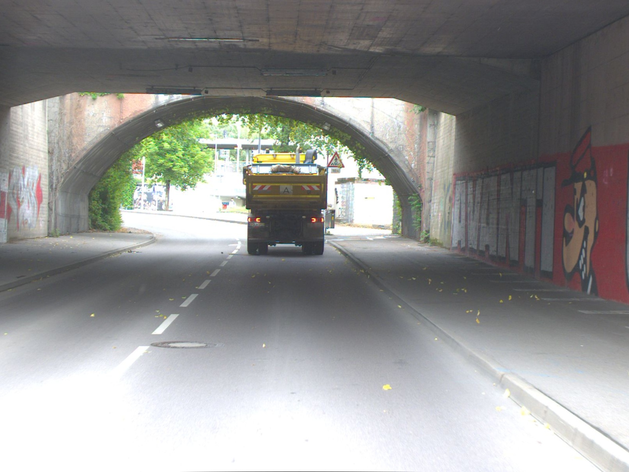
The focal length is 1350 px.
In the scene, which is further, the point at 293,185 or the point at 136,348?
the point at 293,185

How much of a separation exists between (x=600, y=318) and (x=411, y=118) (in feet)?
108

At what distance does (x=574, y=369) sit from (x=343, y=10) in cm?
1015

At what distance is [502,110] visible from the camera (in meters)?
36.0

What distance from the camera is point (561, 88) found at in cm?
2786

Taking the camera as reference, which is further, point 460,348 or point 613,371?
point 460,348

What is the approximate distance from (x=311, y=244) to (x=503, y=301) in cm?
2058

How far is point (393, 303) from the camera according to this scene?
914 inches

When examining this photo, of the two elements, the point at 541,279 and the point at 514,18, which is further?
the point at 541,279

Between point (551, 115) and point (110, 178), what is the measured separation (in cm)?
3306

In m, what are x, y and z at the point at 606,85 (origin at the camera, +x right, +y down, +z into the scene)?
(5.13, -2.63, 23.83)

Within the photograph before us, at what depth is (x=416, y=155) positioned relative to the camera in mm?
51375

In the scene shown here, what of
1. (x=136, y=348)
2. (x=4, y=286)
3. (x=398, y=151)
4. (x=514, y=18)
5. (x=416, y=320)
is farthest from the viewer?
(x=398, y=151)

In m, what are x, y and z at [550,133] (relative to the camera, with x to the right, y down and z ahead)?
(5.04, -2.17, 28.82)

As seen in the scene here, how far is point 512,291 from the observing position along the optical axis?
2509 centimetres

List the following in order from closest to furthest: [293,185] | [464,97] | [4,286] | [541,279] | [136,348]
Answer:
[136,348] → [4,286] → [541,279] → [464,97] → [293,185]

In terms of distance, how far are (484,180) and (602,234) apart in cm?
1509

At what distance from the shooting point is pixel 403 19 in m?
22.3

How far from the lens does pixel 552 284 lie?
27.7m

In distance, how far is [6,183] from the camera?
3981cm

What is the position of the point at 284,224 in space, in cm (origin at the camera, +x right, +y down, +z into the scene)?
(-95, -36, 4231)

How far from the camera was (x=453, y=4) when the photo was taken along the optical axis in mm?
20440

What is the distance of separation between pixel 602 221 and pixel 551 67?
19.8ft
